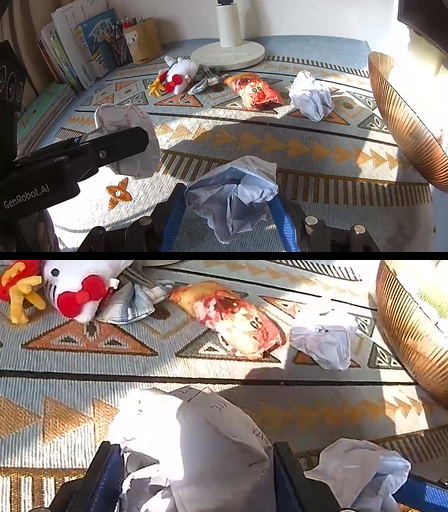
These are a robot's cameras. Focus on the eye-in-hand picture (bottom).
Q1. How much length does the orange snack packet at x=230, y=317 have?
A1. Around 7.8 centimetres

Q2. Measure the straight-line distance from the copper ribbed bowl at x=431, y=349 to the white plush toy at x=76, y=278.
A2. Around 28.5 centimetres

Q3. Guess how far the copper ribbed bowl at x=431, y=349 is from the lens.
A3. Around 25.4 centimetres

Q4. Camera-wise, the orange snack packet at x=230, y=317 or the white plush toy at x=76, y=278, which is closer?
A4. The white plush toy

